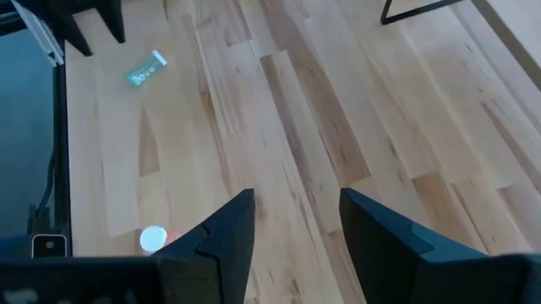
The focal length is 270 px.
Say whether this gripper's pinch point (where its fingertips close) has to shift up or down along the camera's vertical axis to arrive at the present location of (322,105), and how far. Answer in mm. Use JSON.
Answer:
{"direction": "up", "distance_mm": 86}

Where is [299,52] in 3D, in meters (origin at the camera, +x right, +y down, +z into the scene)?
(0.037, -0.155, 0.425)

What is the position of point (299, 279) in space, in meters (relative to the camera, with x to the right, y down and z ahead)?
(0.028, 0.150, 0.322)

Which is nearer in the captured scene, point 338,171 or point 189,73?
point 338,171

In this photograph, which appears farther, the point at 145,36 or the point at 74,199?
the point at 145,36

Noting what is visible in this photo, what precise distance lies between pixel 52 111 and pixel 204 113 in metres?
0.250

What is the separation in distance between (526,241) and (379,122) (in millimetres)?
214

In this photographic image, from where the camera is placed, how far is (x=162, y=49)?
450mm

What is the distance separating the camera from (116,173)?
0.385 metres

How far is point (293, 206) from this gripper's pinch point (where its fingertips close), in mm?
246

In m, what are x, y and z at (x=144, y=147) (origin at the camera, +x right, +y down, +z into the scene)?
(-0.189, -0.007, 0.394)

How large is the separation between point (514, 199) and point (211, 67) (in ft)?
1.466

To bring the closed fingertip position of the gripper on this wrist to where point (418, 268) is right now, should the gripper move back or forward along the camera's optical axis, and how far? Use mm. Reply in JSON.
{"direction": "back", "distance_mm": 50}

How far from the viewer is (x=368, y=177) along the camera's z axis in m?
0.353

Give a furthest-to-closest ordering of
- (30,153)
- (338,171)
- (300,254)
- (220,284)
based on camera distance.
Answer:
(30,153)
(338,171)
(300,254)
(220,284)

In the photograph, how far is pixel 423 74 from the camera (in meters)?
0.394

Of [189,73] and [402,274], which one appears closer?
[402,274]

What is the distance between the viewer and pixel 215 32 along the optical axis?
452 millimetres

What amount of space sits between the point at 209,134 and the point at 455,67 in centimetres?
36.8

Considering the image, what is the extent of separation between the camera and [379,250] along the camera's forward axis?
0.075 metres

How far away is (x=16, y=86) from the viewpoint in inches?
17.78

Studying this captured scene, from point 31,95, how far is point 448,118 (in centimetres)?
63.9

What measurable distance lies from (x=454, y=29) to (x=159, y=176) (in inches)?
19.22

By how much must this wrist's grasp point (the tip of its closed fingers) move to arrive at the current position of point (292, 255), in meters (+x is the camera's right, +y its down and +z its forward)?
(0.010, 0.106, 0.222)

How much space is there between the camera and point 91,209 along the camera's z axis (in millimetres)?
370

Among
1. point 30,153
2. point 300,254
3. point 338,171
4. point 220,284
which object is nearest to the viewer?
point 220,284

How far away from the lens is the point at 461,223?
326 millimetres
